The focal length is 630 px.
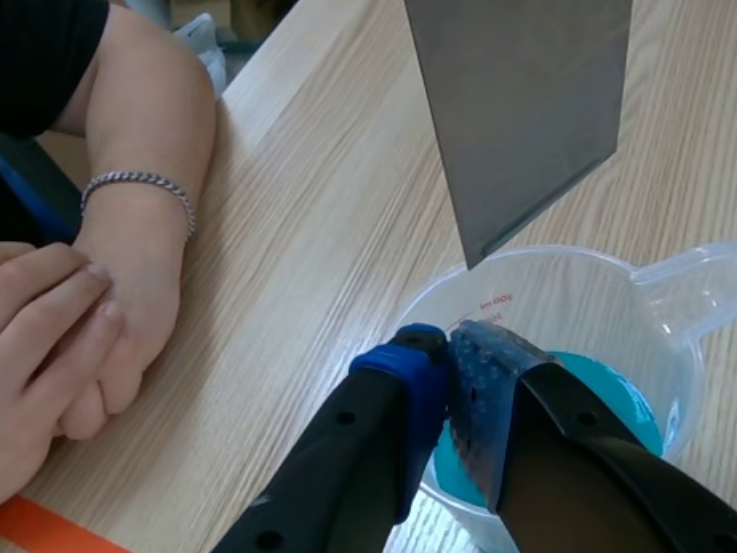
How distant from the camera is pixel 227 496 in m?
0.281

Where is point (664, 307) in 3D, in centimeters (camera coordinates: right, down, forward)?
(8.9, 0.9, 18.4)

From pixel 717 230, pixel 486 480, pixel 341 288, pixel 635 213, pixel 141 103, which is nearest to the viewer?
pixel 486 480

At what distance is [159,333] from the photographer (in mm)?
319

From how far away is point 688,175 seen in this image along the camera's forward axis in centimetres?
31.7

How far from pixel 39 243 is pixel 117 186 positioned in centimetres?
25.8

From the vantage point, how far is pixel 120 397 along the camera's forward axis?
0.309m

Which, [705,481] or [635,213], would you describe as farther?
[635,213]

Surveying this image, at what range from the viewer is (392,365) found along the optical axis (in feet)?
0.340

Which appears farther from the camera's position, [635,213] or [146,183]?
[146,183]

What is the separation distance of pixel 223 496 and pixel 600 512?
0.237m

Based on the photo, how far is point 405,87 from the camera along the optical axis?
44.7cm

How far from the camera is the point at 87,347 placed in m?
0.284

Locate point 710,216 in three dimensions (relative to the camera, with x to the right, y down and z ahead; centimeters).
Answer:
(16.4, -2.9, 29.6)

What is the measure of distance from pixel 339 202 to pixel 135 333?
0.146 m

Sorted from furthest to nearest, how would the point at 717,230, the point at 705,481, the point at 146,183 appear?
the point at 146,183, the point at 717,230, the point at 705,481

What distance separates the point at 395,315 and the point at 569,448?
23.7 cm

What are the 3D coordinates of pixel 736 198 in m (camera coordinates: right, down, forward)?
(0.178, -0.038, 0.298)

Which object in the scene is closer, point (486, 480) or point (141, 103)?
point (486, 480)

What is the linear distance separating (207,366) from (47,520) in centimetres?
10.6

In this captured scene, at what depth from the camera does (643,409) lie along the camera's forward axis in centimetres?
20.7

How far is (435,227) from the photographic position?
1.146 ft

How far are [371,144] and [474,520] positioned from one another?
0.299 meters
